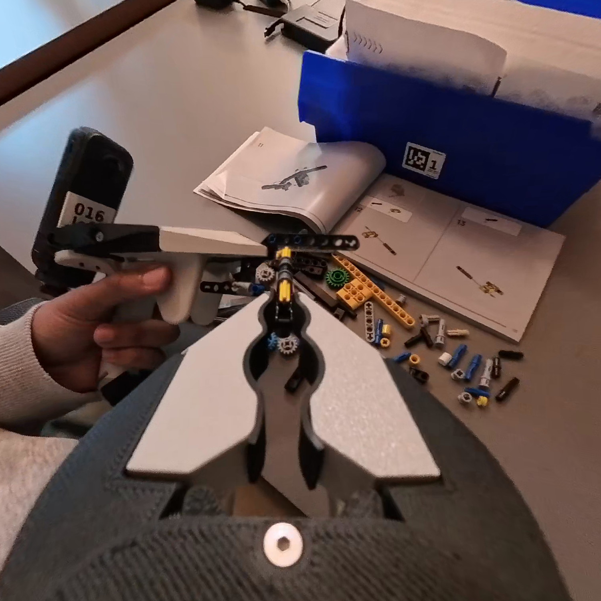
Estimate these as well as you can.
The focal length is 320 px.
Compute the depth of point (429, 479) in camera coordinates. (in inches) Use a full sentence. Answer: Looking through the camera, point (429, 479) is about 2.5 in away.
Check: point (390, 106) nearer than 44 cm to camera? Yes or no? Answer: Yes
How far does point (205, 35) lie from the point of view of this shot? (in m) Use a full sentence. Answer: Along the camera's viewing axis, point (205, 35) is 0.587 m out.
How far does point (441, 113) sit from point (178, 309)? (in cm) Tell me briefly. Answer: Straight-line distance, point (178, 309) to point (441, 113): 27.5 cm.
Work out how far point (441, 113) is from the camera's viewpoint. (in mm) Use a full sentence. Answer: In camera coordinates, point (441, 113) has a depth of 295 mm.
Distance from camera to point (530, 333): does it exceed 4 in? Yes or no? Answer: Yes
